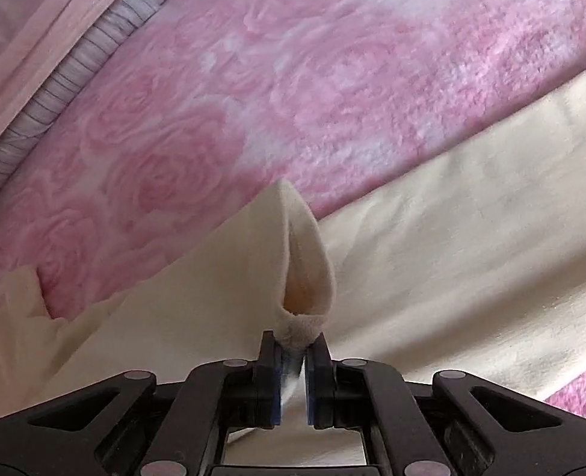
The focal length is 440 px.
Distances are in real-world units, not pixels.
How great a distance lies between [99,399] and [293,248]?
9.6 cm

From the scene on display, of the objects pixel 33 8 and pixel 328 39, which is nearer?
pixel 328 39

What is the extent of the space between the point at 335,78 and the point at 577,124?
0.528 feet

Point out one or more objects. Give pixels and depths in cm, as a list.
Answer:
- pink rose-patterned bedspread (356, 17): 30.6 cm
- cream cotton garment (506, 233): 18.0 cm

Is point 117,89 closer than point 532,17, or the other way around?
point 532,17

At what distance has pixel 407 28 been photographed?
0.898 ft

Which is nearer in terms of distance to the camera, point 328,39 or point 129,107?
point 328,39

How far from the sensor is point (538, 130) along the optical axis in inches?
7.52

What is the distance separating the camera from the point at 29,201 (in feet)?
1.474

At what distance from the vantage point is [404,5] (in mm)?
287

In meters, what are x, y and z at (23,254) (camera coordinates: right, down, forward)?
(-0.279, 0.018, 0.403)

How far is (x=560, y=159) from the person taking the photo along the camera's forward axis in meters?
0.179

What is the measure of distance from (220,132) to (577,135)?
23.9 cm

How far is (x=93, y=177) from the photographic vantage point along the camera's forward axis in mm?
391

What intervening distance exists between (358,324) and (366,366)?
0.330ft

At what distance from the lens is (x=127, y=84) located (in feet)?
1.477

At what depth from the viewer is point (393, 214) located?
8.43 inches

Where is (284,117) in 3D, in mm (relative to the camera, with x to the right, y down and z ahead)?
(-6, -81, 294)
